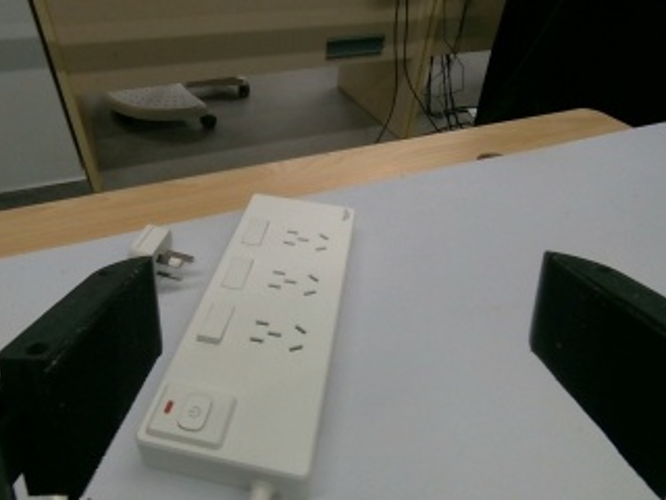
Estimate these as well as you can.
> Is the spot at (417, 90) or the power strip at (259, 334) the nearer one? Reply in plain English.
Comparing how far the spot at (417, 90) and the power strip at (259, 334) are from the camera, the nearer is the power strip at (259, 334).
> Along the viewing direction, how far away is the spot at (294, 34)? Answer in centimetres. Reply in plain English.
Looking through the camera, the spot at (294, 34) is about 138.9cm away.
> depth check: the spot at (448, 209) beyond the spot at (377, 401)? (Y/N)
Y.
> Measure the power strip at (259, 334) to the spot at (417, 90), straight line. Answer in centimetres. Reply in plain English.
The actual distance between the power strip at (259, 334) and the spot at (417, 90) is close to 163.1cm.
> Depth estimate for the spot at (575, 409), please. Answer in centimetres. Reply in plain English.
The camera is separated from the spot at (575, 409) by 27.7cm.
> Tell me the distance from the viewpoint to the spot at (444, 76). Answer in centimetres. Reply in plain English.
From the viewpoint of this photo, the spot at (444, 76) is 176.7cm away.
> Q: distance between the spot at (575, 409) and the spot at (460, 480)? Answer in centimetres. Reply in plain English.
The distance of the spot at (575, 409) from the spot at (460, 480) is about 9.0cm.
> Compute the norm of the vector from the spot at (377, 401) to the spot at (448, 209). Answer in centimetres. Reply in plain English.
The direct distance between the spot at (377, 401) and the spot at (448, 209) works out to 21.3cm.
